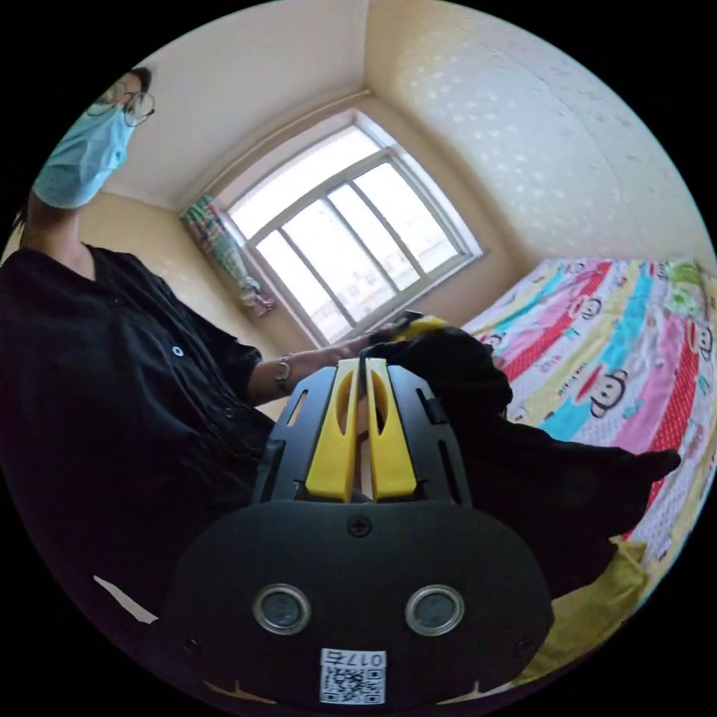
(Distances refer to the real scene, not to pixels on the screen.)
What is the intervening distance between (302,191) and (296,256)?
2.157 feet

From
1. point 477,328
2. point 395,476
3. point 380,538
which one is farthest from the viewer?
point 477,328

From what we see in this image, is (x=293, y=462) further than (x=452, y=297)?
No

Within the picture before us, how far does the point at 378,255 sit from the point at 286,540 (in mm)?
1889

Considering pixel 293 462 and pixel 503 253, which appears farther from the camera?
pixel 503 253

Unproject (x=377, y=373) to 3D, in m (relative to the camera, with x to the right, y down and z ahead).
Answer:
(0.010, 0.004, 0.106)

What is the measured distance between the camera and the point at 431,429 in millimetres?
77

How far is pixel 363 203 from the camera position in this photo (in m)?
1.502

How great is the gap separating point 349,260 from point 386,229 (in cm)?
41.8

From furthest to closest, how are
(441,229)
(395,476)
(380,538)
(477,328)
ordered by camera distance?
(441,229), (477,328), (395,476), (380,538)

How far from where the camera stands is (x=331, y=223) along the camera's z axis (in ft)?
5.170

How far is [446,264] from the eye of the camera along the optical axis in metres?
1.578

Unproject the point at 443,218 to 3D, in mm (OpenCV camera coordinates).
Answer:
(743, -1275, 1458)

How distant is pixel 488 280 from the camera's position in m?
1.446

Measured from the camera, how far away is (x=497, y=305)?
1110 millimetres

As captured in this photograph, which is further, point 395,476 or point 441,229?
point 441,229

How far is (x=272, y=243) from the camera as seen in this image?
1637 millimetres

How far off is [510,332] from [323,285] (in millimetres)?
1457

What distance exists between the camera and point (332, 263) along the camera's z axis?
1679 mm

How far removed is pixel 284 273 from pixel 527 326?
6.070ft

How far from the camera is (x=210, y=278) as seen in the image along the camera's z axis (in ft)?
4.444

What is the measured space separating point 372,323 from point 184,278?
1503 millimetres

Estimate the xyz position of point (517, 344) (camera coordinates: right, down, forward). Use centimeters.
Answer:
(71.9, -9.5, 77.2)
